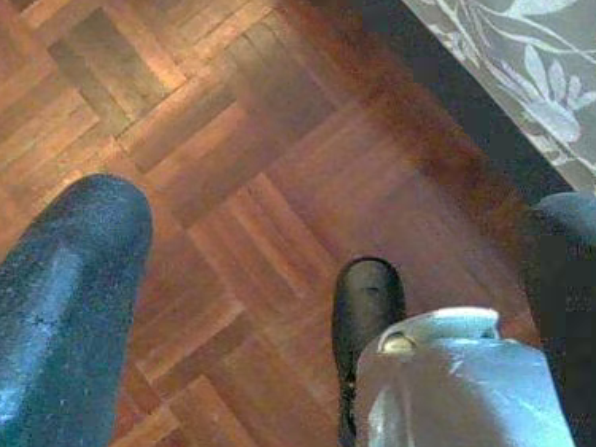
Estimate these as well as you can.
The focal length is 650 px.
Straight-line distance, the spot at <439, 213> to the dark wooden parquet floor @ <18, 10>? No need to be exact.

It comes to 20 in.

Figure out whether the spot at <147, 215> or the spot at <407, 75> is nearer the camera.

The spot at <147, 215> is closer.

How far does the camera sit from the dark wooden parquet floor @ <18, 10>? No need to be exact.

Its depth is about 27 in.

